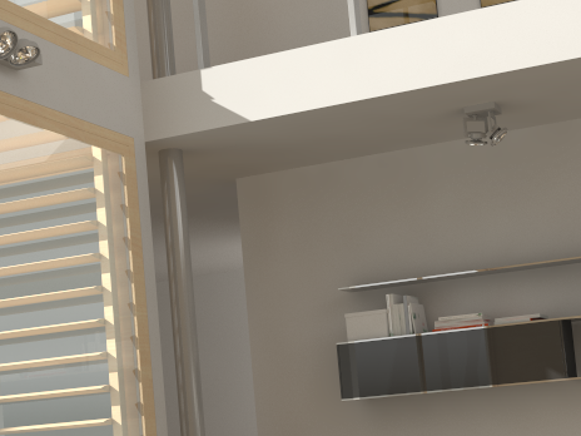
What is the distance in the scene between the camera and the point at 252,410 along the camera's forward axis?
10.5 meters

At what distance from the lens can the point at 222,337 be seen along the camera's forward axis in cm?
1071

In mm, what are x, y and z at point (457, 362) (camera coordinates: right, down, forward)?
(851, 735, 5587)

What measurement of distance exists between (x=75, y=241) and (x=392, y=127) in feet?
5.71

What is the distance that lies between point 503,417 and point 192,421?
1639mm

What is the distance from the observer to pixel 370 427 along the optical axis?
605 centimetres

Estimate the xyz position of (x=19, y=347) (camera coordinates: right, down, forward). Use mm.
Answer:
(-1064, 511, 4387)

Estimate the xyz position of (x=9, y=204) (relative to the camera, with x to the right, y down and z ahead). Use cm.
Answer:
(-111, -5, 448)

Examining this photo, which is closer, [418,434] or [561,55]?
[561,55]

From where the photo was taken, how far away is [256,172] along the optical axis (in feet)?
21.1

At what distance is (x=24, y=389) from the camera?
4374mm

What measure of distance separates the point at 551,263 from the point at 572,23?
1.37 m

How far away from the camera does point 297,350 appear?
628 centimetres

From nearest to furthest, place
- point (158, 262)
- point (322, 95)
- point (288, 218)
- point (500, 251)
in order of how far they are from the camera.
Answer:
point (322, 95), point (500, 251), point (288, 218), point (158, 262)

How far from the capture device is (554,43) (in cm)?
479

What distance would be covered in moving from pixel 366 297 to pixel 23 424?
2365mm

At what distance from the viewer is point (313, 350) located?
6.24 metres

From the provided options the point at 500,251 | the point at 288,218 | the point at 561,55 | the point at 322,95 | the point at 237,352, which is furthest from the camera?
the point at 237,352

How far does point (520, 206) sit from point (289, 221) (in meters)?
1.33

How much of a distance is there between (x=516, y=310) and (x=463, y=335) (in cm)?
39

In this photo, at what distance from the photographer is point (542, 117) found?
570cm

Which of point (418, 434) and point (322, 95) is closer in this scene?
point (322, 95)

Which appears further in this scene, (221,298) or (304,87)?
(221,298)
